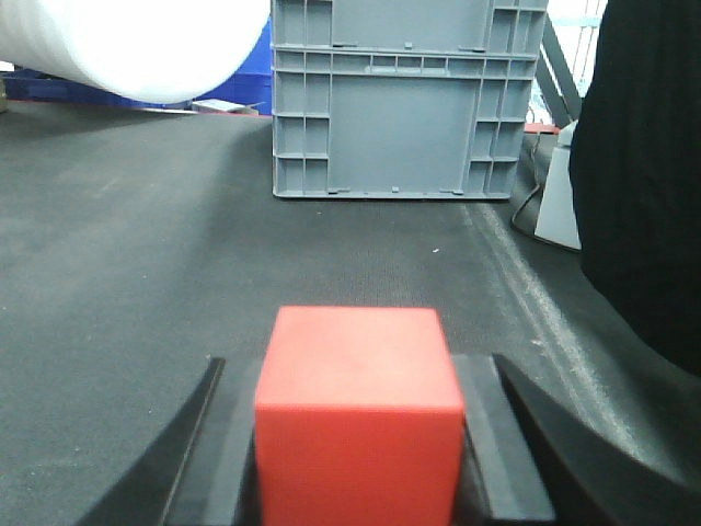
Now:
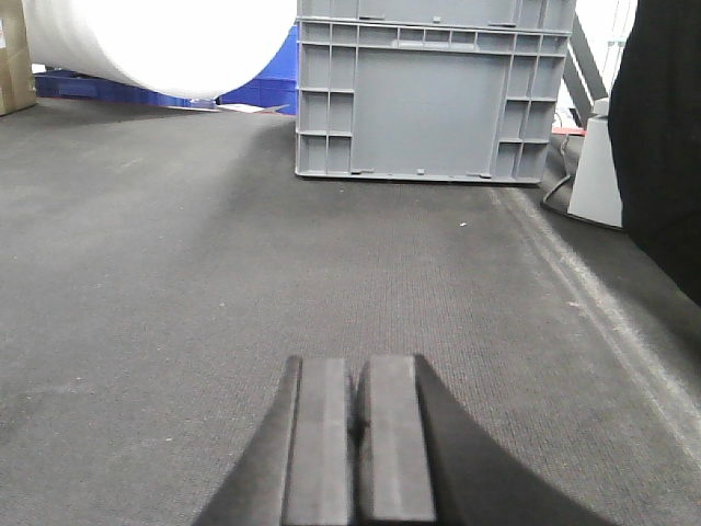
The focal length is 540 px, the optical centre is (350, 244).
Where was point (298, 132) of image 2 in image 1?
[275, 154]
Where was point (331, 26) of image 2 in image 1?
[305, 54]
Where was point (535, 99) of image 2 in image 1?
[504, 120]
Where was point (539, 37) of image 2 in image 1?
[507, 62]
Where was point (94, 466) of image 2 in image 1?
out of view
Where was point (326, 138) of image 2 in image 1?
[303, 161]
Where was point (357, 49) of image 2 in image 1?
[331, 76]
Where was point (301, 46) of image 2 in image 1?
[276, 74]
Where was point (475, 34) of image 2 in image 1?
[446, 60]
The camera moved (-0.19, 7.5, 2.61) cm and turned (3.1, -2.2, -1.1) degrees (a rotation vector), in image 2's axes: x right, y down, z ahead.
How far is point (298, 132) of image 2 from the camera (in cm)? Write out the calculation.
Same point in image 1: (275, 154)
Lens distortion: small
Corrected for the turn = (275, 154) rotated by (-3.1, 2.2, 1.1) degrees = (298, 183)
Shift in y = 183 − 132 = 51 px
Pixels from centre = 183 − 244 = -61 px
Depth = (focal length × move down − pixels from centre × move ahead) ÷ shift = (540 × 7.5 − (-61) × 2.61) ÷ 51 = (4050 − (-159.21)) ÷ 51 = 4209.21 ÷ 51 = 82.5 cm
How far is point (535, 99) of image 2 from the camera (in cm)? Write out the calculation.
Same point in image 1: (504, 120)
Lens distortion: small
Corrected for the turn = (504, 120) rotated by (-3.1, 2.2, 1.1) degrees = (527, 152)
Shift in y = 152 − 99 = 53 px
Pixels from centre = 152 − 244 = -92 px
Depth = (focal length × move down − pixels from centre × move ahead) ÷ shift = (540 × 7.5 − (-92) × 2.61) ÷ 53 = (4050 − (-240.12)) ÷ 53 = 4290.12 ÷ 53 = 80.9 cm
